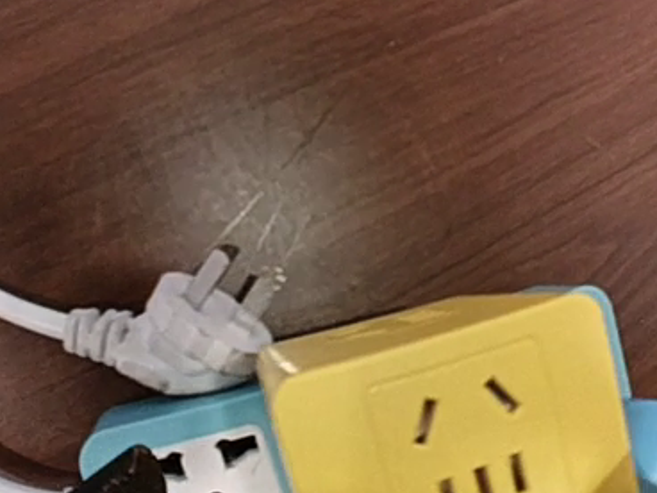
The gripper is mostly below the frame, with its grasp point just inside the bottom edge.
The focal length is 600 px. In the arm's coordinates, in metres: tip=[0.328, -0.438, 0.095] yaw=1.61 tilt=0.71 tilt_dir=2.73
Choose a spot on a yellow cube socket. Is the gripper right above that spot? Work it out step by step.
Yellow cube socket: pixel (454, 440)
Spot straight below the gripper: (414, 491)
Error right in the picture ≈ 0.003 m
Error up in the picture ≈ 0.011 m
Picture right, in the arm's axes = (cos(yaw), sin(yaw)) = (cos(1.61), sin(1.61)) = (-0.039, 0.999)
Picture up, in the arm's axes = (-sin(yaw), cos(yaw)) = (-0.999, -0.039)
Move = error right · picture right + error up · picture up = 0.003 · (-0.039, 0.999) + 0.011 · (-0.999, -0.039) = (-0.011, 0.003) m
New position = tip + move = (0.328, -0.438) + (-0.011, 0.003) = (0.317, -0.435) m
Length of the move = √((-0.011)² + 0.003²) = 0.011 m
Lined up (within 0.02 m)? 0.011 < 0.02, so yes
